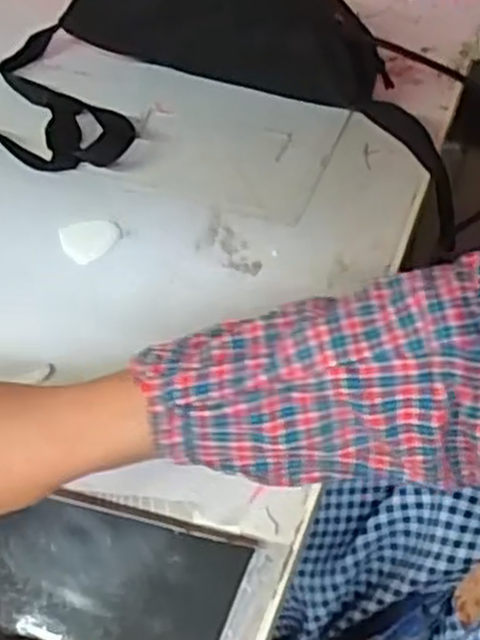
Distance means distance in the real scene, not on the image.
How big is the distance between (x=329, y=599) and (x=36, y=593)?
0.192m

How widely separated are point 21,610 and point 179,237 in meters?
0.273

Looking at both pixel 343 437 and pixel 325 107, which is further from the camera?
pixel 325 107

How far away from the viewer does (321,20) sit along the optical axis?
59.4 cm

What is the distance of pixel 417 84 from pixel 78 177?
0.283 m

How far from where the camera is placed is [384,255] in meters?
0.538

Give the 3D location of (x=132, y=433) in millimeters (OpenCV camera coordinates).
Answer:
(-48, 51, 361)

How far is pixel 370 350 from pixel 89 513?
175 mm

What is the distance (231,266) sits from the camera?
0.552 meters

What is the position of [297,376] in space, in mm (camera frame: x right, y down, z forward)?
(26, 25, 355)

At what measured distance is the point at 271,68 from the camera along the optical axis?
0.634 meters

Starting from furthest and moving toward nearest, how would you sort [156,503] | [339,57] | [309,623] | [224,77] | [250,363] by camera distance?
[224,77]
[339,57]
[309,623]
[156,503]
[250,363]

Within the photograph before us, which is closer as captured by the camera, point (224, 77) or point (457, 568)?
point (457, 568)

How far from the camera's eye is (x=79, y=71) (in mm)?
706

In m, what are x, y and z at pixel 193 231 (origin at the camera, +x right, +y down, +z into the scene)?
(-0.033, -0.063, 0.567)

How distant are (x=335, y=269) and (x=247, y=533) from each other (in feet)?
0.652

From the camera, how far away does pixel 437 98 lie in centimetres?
63.3

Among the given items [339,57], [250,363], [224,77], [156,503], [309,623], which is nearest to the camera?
[250,363]

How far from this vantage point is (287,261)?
54.7cm

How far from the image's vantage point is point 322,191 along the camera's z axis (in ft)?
1.925

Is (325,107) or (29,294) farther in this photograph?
(325,107)

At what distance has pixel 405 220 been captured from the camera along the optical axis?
1.795 ft

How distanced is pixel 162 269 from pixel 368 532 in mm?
221
